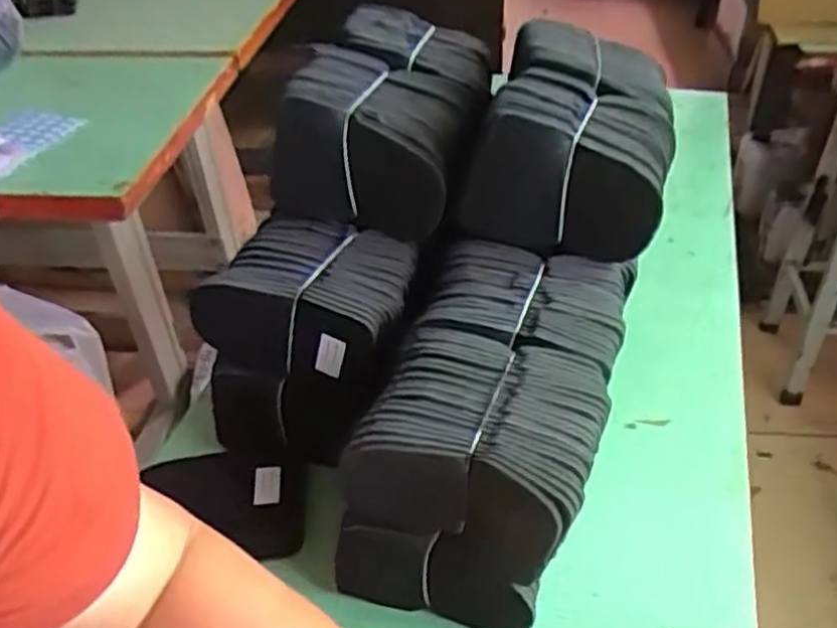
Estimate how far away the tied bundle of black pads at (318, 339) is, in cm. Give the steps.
Endpoints: (304, 221), (304, 461)
True span: about 20.7 cm
Apparent span = 461 - 221 = 240 px
Focal length: about 770 px
Distance = focal length * true span / apparent span = 770 * 20.7 / 240 = 66.4 cm
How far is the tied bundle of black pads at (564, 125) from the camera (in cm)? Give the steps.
Endpoints: (615, 42), (546, 256)
True span: about 19.1 cm
Apparent span = sqrt((615 - 546)^2 + (256 - 42)^2) = 225 px
Distance = focal length * true span / apparent span = 770 * 19.1 / 225 = 65.4 cm
